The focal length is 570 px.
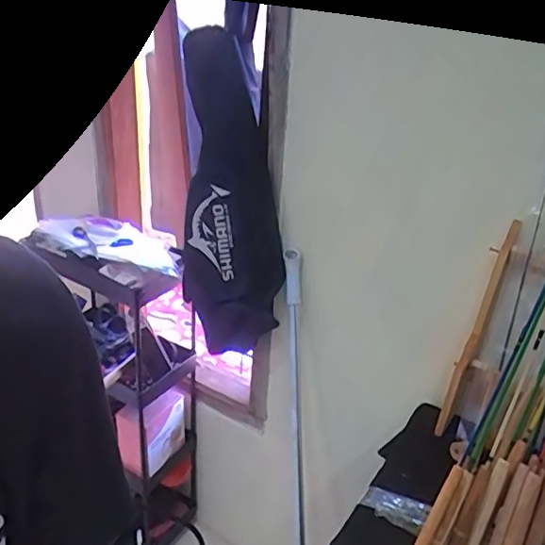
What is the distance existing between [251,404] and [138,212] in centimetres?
52.4

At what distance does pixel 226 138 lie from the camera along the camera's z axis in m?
0.985

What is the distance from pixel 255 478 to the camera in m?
1.395

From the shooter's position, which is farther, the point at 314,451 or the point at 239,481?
the point at 239,481

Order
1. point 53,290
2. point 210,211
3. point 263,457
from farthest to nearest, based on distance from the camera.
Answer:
point 263,457
point 210,211
point 53,290

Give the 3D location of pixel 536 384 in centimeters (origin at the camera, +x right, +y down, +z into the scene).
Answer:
(38.2, 16.2, 82.8)

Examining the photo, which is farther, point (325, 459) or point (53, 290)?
point (325, 459)

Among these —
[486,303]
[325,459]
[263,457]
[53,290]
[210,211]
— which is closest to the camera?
[53,290]

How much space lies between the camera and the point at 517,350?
2.753 ft

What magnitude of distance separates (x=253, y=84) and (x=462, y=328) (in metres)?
0.555

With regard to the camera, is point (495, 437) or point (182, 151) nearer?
point (495, 437)

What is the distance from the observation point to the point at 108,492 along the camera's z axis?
362 mm

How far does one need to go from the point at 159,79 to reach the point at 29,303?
45.08 inches

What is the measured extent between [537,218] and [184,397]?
0.882 m

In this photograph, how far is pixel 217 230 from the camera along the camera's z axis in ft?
3.318

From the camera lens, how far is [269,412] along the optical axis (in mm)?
1248

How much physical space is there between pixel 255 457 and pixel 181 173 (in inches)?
27.74

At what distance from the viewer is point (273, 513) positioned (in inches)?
55.01

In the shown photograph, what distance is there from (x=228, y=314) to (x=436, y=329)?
1.179ft

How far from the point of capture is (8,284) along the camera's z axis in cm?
29.1

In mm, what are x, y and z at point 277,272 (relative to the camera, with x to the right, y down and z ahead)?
(9, -1, 1036)

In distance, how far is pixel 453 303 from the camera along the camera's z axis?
903 millimetres

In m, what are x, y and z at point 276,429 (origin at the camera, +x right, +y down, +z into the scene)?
(0.009, 0.337, 1.227)
